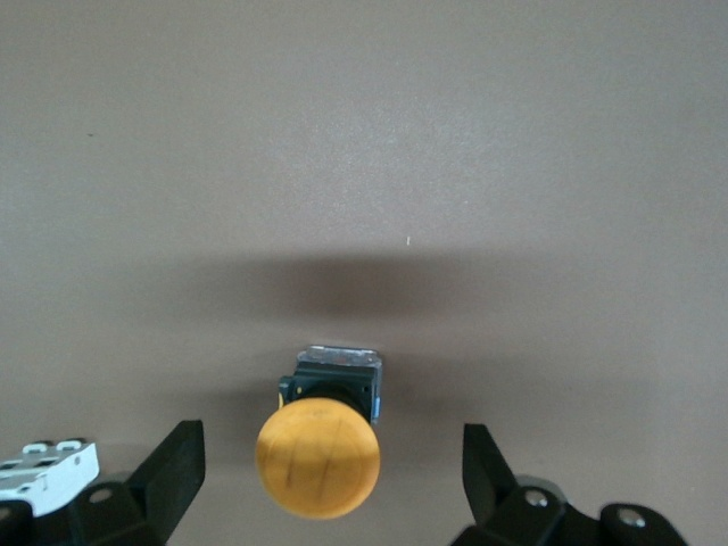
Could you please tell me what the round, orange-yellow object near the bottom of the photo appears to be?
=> It appears to be a push button with a dark base.
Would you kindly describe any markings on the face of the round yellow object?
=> It has faint, darker streaks running across its face.
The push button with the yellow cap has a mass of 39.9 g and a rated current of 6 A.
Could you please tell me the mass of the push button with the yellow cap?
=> 39.9 g
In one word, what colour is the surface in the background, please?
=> Grey
